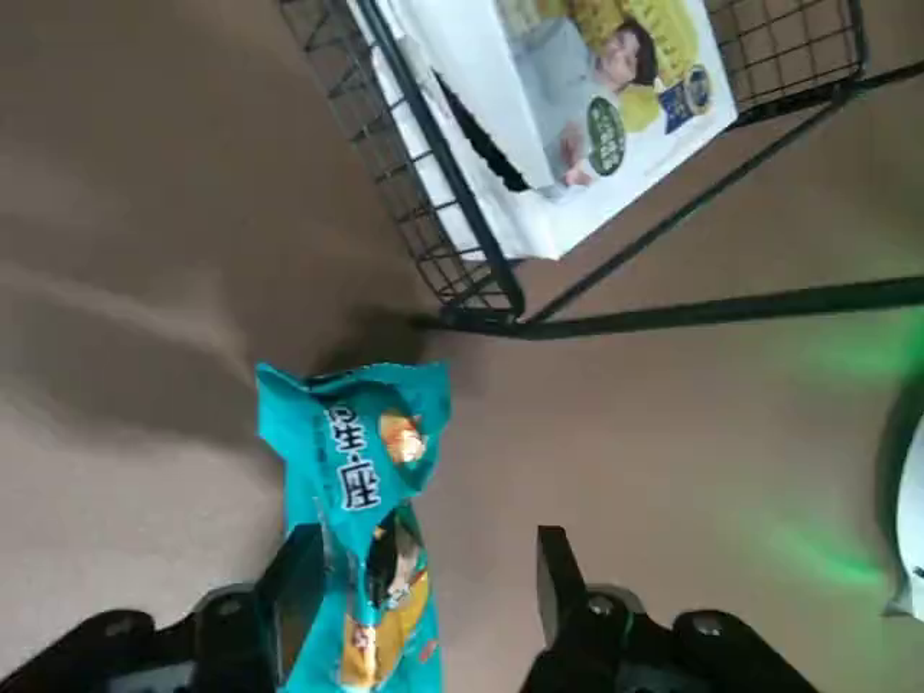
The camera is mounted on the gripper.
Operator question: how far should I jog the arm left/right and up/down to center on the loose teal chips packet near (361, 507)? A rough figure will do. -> The offset is 1 inch to the left and 1 inch up.
